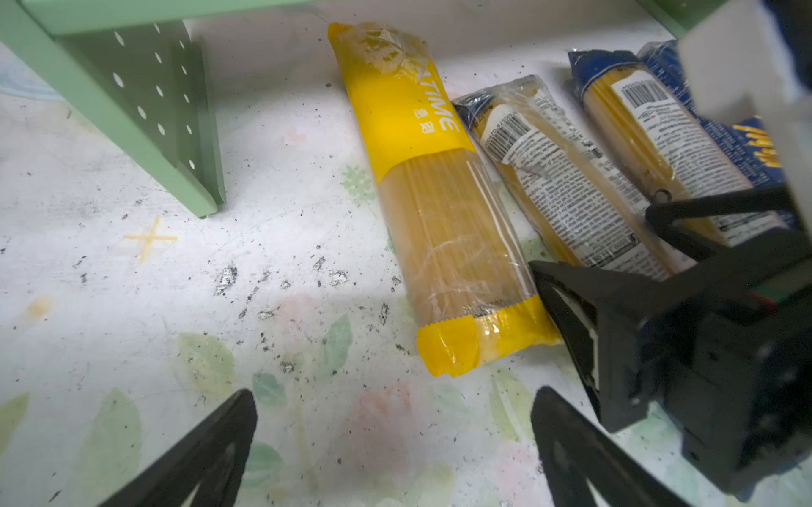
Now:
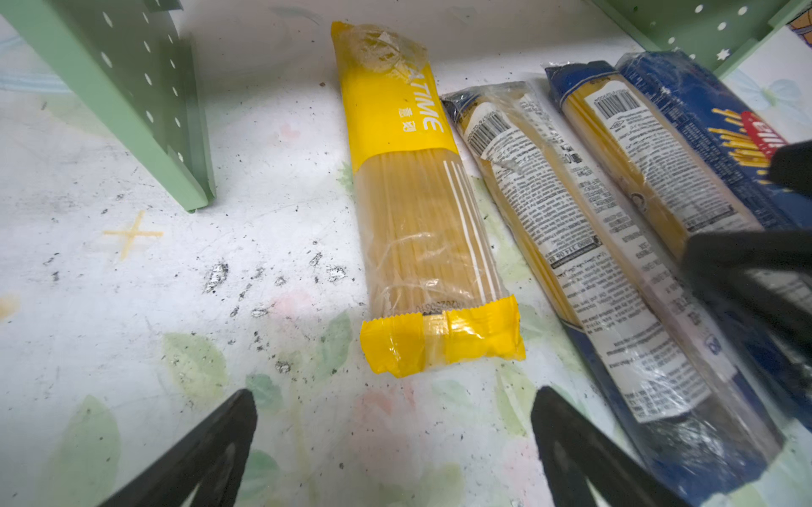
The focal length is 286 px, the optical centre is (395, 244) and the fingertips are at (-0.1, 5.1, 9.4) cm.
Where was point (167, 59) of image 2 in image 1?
[178, 65]
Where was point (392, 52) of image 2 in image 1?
[396, 51]
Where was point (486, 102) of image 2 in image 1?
[502, 103]
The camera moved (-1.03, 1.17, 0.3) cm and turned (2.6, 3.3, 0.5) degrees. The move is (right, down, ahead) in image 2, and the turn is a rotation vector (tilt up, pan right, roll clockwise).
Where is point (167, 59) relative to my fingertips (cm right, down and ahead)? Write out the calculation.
Match in image 1: (178, 65)
Lens distortion: small
Without the rotation = (178, 65) rotated by (-2.6, -3.3, -0.5) degrees = (156, 77)
Parallax in y = 77 - 59 = 18 px
Pixels from centre = 77 - 244 = -167 px
Depth = (focal length * move down - pixels from centre * move ahead) / parallax = (286 * 1.17 - (-167) * 0.3) / 18 = (334.62 - (-50.1)) / 18 = 384.72 / 18 = 21.4 cm
Right of the camera ≈ -17.1 cm
Down from the camera ≈ -13.0 cm
Offset = (right, down, depth) - fingertips = (-17.1, -13.0, 21.4) - (-0.1, 5.1, 9.4) = (-17.0, -18.1, 12.0) cm
Between the fingers? no
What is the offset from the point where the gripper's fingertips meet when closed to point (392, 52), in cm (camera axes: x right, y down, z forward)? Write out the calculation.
Match in image 1: (396, 51)
Lens distortion: small
Without the rotation = (396, 51) rotated by (-2.6, -3.3, -0.5) degrees = (378, 69)
Parallax in y = 69 - 52 = 17 px
Pixels from centre = 69 - 244 = -175 px
Depth = (focal length * move down - pixels from centre * move ahead) / parallax = (286 * 1.17 - (-175) * 0.3) / 17 = (334.62 - (-52.5)) / 17 = 387.12 / 17 = 22.8 cm
Right of the camera ≈ -0.2 cm
Down from the camera ≈ -14.3 cm
Offset = (right, down, depth) - fingertips = (-0.2, -14.3, 22.8) - (-0.1, 5.1, 9.4) = (-0.1, -19.4, 13.4) cm
Between the fingers? no
